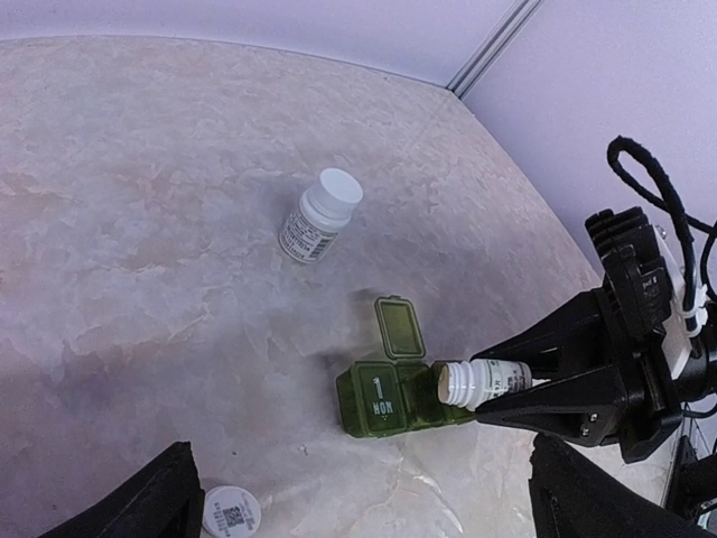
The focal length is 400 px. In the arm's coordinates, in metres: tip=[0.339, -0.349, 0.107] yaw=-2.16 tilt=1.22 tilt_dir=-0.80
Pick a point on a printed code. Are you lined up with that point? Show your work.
Printed code: at (232, 515)
Where the gripper would land if lowered vertically: (258, 500)
Error right in the picture ≈ -0.015 m
Error up in the picture ≈ -0.010 m
Picture right, in the arm's axes = (cos(yaw), sin(yaw)) = (cos(-2.16), sin(-2.16)) = (-0.556, -0.831)
Picture up, in the arm's axes = (-sin(yaw), cos(yaw)) = (0.831, -0.556)
Move = error right · picture right + error up · picture up = -0.015 · (-0.556, -0.831) + (-0.010) · (0.831, -0.556) = (0.000, 0.018) m
Goal = tip + move = (0.339, -0.349) + (0.000, 0.018) = (0.339, -0.331) m
Distance to move = √(0.000² + 0.018²) = 0.018 m
Lined up (within 0.02 m)? 0.018 < 0.02, so yes
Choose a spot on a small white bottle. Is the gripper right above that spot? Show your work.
Small white bottle: at (327, 204)
Where the gripper would land if lowered vertically: (258, 500)
Error right in the picture ≈ 0.005 m
Error up in the picture ≈ 0.150 m
Picture right, in the arm's axes = (cos(yaw), sin(yaw)) = (cos(-2.16), sin(-2.16)) = (-0.556, -0.831)
Picture up, in the arm's axes = (-sin(yaw), cos(yaw)) = (0.831, -0.556)
Move = error right · picture right + error up · picture up = 0.005 · (-0.556, -0.831) + 0.150 · (0.831, -0.556) = (0.122, -0.088) m
Goal = tip + move = (0.339, -0.349) + (0.122, -0.088) = (0.461, -0.437) m
Distance to move = √(0.122² + (-0.088)²) = 0.150 m
Lined up (within 0.02 m)? 0.150 ≥ 0.02, so no
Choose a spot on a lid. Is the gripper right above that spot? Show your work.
Lid: at (401, 336)
Where the gripper would land if lowered vertically: (258, 500)
Error right in the picture ≈ 0.071 m
Error up in the picture ≈ 0.099 m
Picture right, in the arm's axes = (cos(yaw), sin(yaw)) = (cos(-2.16), sin(-2.16)) = (-0.556, -0.831)
Picture up, in the arm's axes = (-sin(yaw), cos(yaw)) = (0.831, -0.556)
Move = error right · picture right + error up · picture up = 0.071 · (-0.556, -0.831) + 0.099 · (0.831, -0.556) = (0.043, -0.114) m
Goal = tip + move = (0.339, -0.349) + (0.043, -0.114) = (0.382, -0.463) m
Distance to move = √(0.043² + (-0.114)²) = 0.122 m
Lined up (within 0.02 m)? 0.122 ≥ 0.02, so no
